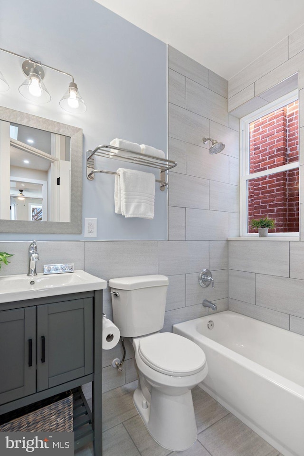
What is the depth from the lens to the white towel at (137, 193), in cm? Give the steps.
Opposite edges: (134, 170), (134, 217)
Real span across the view ≈ 33.9 cm
Span in the image = 217 - 170 = 47 px
Focal length ≈ 240 px
Depth = focal length × real span / span in the image = 240 × 33.9 / 47 = 173.1 cm
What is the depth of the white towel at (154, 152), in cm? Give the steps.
Opposite edges: (140, 148), (165, 155)
Real span across the view ≈ 18.5 cm
Span in the image = √((165 - 140)² + (155 - 148)²) = 26 px
Depth = focal length × real span / span in the image = 240 × 18.5 / 26 = 170.8 cm
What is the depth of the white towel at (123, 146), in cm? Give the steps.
Opposite edges: (110, 141), (140, 148)
Real span across the view ≈ 21.0 cm
Span in the image = √((140 - 110)² + (148 - 141)²) = 31 px
Depth = focal length × real span / span in the image = 240 × 21.0 / 31 = 162.6 cm
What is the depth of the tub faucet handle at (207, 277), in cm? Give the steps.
Opposite edges: (205, 268), (205, 288)
Real span across the view ≈ 17.8 cm
Span in the image = 288 - 268 = 20 px
Depth = focal length × real span / span in the image = 240 × 17.8 / 20 = 213.6 cm
